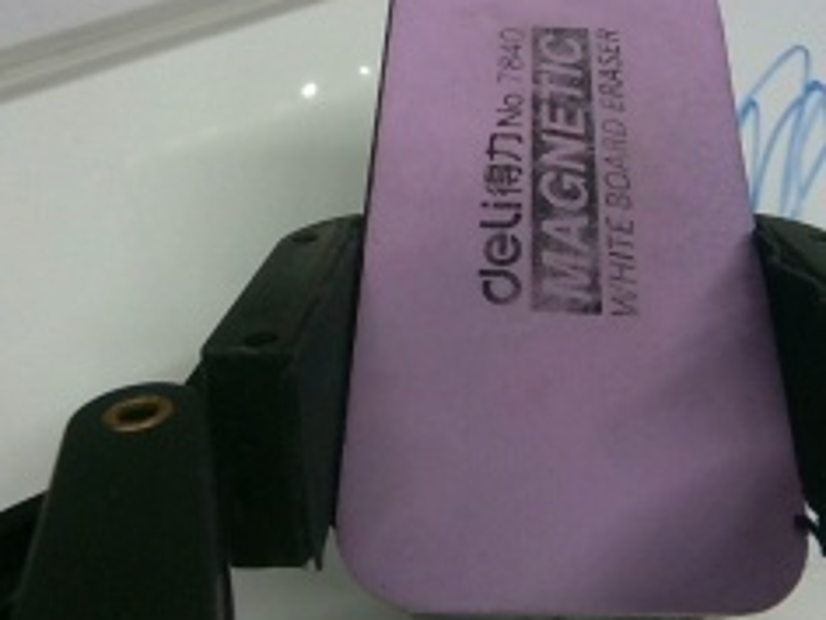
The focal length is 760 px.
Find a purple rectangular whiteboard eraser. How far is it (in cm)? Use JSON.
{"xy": [568, 485], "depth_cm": 7.8}
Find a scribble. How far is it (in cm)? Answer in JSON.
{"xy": [813, 159], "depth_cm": 20.7}
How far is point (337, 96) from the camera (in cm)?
19.9
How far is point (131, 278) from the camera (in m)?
0.165
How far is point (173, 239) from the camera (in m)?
0.171
